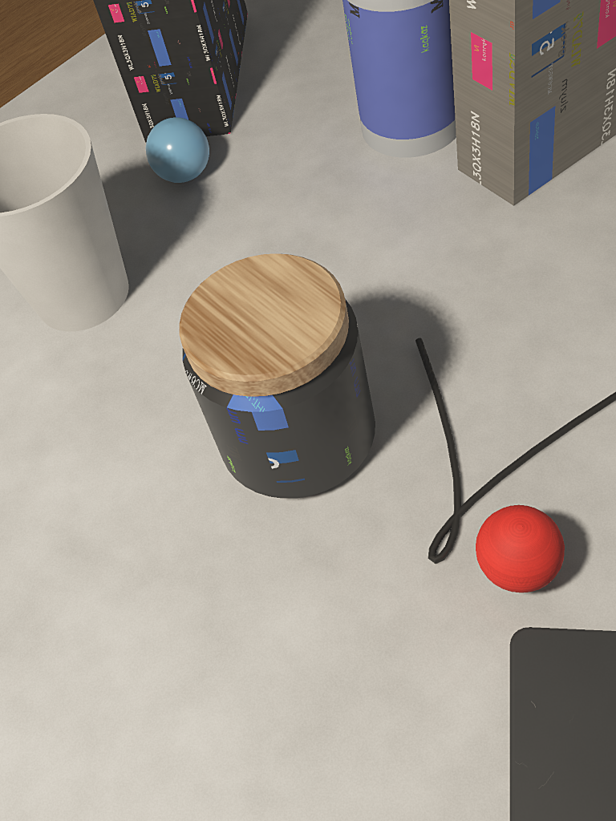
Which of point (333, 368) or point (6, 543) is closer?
point (333, 368)

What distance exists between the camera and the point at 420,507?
48.8 centimetres

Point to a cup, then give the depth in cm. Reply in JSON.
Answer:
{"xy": [59, 228], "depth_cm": 52.9}

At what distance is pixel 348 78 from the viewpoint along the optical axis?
0.710 metres

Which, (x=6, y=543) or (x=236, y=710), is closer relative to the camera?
(x=236, y=710)

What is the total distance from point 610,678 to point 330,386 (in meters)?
0.174

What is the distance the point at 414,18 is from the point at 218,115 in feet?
0.559

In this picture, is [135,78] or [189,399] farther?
[135,78]

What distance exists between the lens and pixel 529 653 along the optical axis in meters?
0.422

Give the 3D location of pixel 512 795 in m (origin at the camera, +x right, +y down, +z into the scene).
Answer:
(0.082, 0.155, 0.390)

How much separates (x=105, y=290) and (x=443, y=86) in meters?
0.248

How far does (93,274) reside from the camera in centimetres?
57.0

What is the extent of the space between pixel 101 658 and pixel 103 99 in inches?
18.04

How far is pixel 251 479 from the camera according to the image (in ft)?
1.615

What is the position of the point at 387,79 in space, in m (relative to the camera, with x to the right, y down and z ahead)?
(0.049, -0.205, 0.602)

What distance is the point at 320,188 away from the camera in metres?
0.644

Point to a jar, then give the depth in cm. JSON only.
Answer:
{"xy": [279, 374], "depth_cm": 42.3}

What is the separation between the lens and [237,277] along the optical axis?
1.515 feet

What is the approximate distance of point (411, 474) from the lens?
1.642 ft
